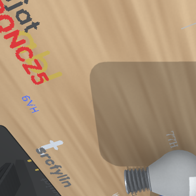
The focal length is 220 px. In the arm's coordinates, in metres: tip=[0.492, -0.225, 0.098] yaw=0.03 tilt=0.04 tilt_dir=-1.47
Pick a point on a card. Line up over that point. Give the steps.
Card: at (34, 183)
Where the gripper would land: (124, 160)
Offset right in the image ≈ -0.052 m
Offset up in the image ≈ -0.016 m
Image right, in the arm's axes = (cos(yaw), sin(yaw)) = (cos(0.03), sin(0.03)) = (1.000, 0.030)
Image up, in the arm's axes = (-sin(yaw), cos(yaw)) = (-0.030, 1.000)
Move = offset right × image right + offset up × image up = -0.052 × (1.000, 0.030) + (-0.016) × (-0.030, 1.000) = (-0.052, -0.018) m
Target = tip + move = (0.492, -0.225) + (-0.052, -0.018) = (0.440, -0.243) m
Length of the move = √((-0.052)² + (-0.018)²) = 0.055 m
Lined up to begin with (within 0.02 m)? 0.055 ≥ 0.02, so no
